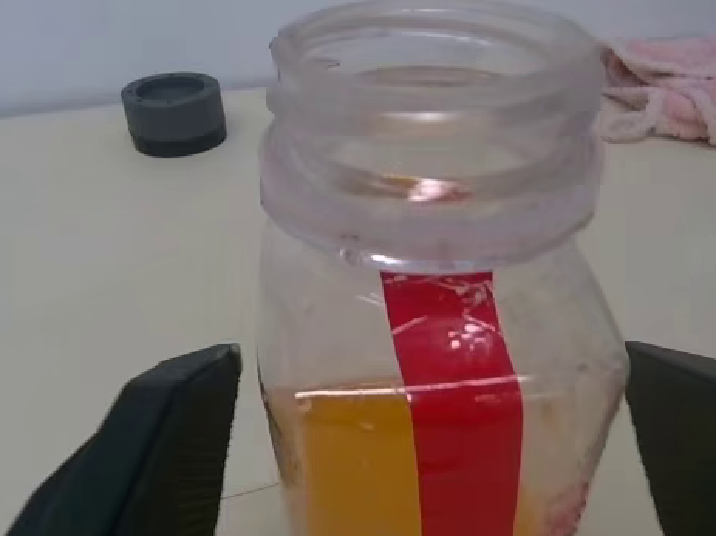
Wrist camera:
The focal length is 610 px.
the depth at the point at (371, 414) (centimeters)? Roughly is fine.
That's 7 centimeters.
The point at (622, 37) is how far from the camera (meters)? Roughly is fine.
0.54 meters or so.
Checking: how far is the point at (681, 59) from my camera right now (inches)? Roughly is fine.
Estimated at 17 inches.
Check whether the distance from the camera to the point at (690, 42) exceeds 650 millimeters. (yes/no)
No
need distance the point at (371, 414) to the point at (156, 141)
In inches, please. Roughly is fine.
Best guess: 14 inches.
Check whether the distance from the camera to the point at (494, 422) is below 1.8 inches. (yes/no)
No
